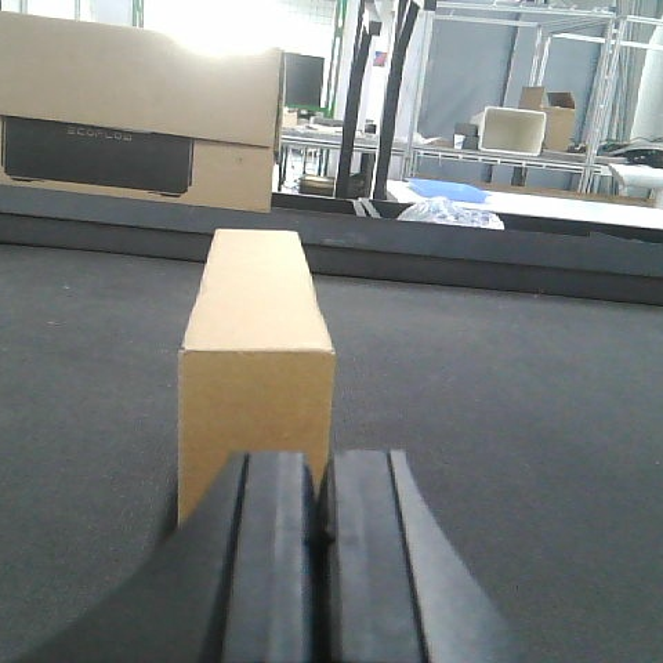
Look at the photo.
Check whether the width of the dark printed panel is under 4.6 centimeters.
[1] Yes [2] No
2
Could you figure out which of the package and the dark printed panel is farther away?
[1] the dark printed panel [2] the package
1
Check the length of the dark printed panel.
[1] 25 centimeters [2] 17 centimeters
1
